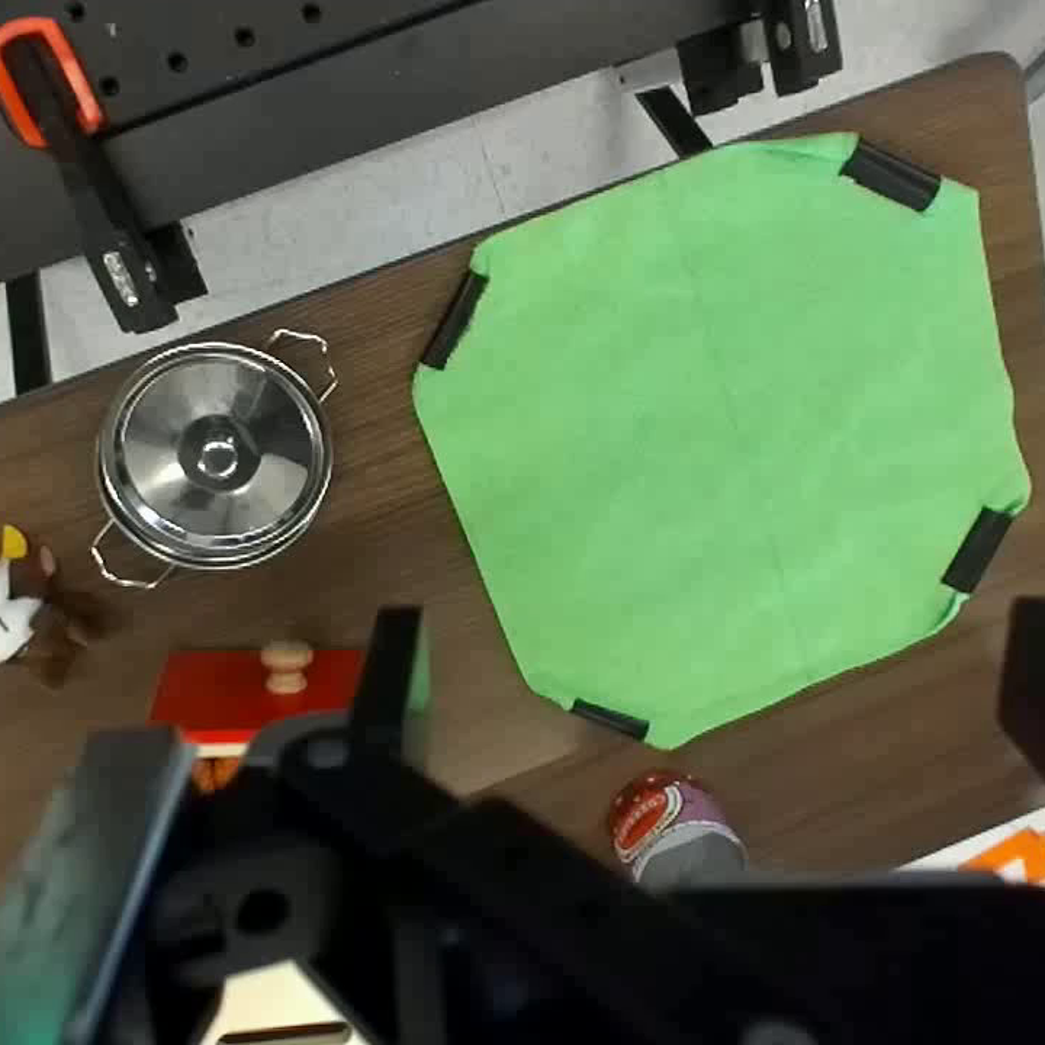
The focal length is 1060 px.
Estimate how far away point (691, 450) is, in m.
0.547
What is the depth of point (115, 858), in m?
0.095
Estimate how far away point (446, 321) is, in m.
0.508
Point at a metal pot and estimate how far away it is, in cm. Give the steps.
Pixel: (214, 455)
Edge pixels: (97, 450), (330, 467)
Span in pixels = sqrt((330 - 97)^2 + (467 - 450)^2) = 234 px
Physical span: about 10.0 cm
Distance = focal length * physical span / span in pixels = 1060 * 10.0 / 234 = 45.3 cm
